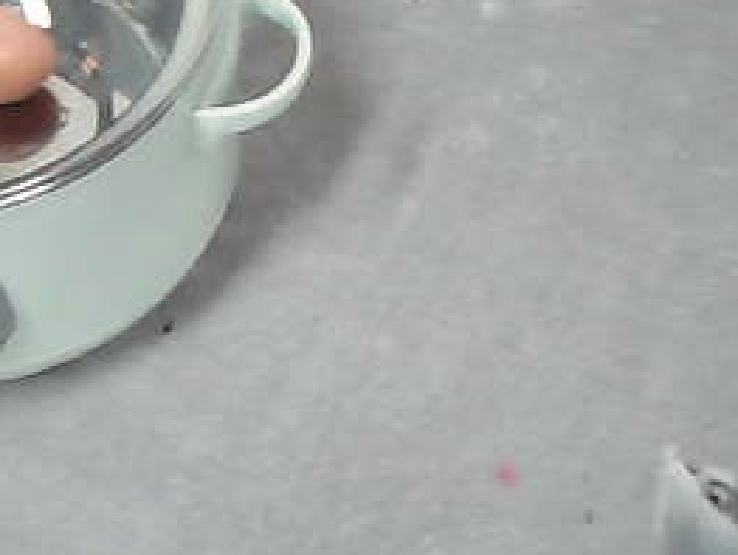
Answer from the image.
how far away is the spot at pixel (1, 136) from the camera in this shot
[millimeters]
534 millimeters
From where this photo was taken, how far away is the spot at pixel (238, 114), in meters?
0.468 meters
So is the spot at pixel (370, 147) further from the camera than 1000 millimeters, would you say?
Nope
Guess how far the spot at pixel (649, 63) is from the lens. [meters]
0.657 meters
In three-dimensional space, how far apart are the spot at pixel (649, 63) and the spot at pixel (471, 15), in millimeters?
94 millimeters
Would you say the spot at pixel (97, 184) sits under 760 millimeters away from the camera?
Yep
